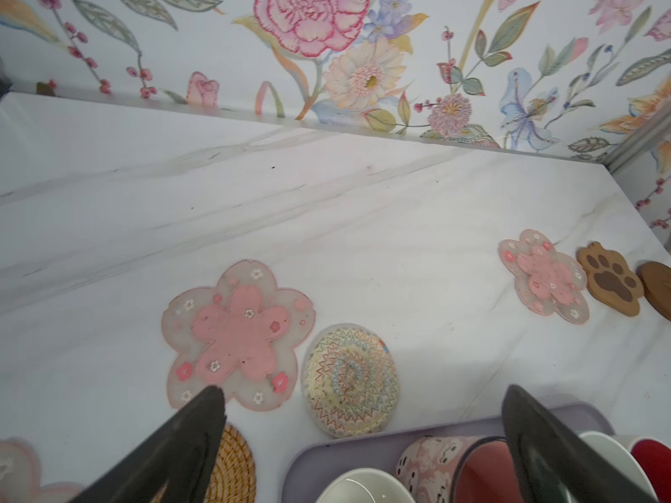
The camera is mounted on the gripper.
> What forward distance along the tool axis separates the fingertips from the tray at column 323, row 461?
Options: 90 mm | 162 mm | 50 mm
90 mm
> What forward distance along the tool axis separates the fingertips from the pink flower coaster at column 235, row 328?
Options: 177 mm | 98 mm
177 mm
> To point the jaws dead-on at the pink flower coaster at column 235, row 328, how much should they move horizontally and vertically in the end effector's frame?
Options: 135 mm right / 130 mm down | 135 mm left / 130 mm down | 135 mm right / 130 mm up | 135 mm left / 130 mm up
135 mm left / 130 mm down
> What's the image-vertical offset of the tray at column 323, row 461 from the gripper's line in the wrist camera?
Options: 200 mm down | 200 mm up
200 mm down
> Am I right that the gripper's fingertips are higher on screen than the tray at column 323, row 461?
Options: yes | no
yes
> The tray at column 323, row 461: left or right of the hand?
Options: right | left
left
